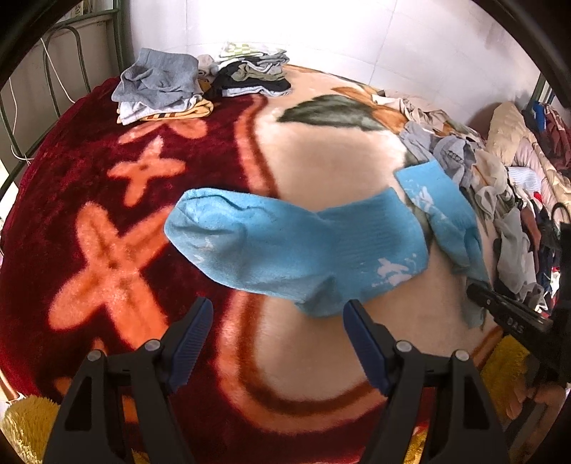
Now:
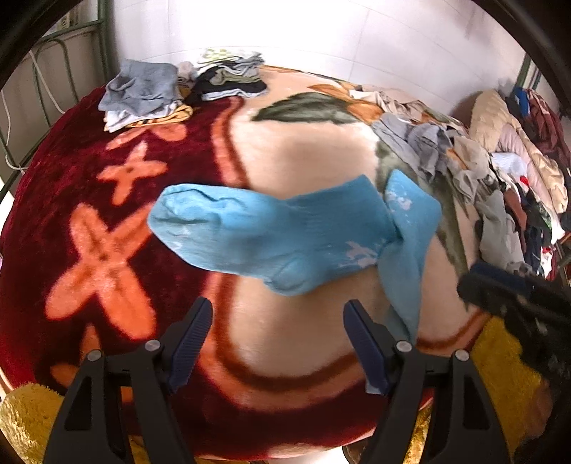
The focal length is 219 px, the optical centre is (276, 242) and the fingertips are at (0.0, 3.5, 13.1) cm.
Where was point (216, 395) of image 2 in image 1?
[239, 420]
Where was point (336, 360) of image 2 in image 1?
[361, 383]
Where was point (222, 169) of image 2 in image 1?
[248, 172]
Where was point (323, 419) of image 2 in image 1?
[343, 440]
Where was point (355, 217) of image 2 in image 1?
[386, 233]
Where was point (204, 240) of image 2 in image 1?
[229, 254]
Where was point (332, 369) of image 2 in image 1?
[356, 392]
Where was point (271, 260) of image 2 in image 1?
[303, 280]
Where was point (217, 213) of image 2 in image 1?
[243, 223]
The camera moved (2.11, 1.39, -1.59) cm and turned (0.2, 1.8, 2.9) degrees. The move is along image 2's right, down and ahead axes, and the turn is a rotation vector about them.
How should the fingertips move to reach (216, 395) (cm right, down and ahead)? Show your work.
In image 1: (239, 420)
Lens distortion: too large to triangulate
Depth ≈ 13.7 cm
Right of the camera ≈ -4.7 cm
Down from the camera ≈ 12.0 cm
Offset = (right, down, depth) − fingertips = (-4.7, 12.0, 13.7) − (0.0, 3.5, 13.1) = (-4.7, 8.5, 0.6) cm
Is that point where the fingertips would close? no
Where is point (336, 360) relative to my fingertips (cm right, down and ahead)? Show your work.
In image 1: (361, 383)
Lens distortion: too large to triangulate
Depth ≈ 16.3 cm
Right of the camera ≈ 5.1 cm
Down from the camera ≈ 10.1 cm
Offset = (right, down, depth) − fingertips = (5.1, 10.1, 16.3) − (0.0, 3.5, 13.1) = (5.1, 6.6, 3.2) cm
Is that point where the fingertips would close? no
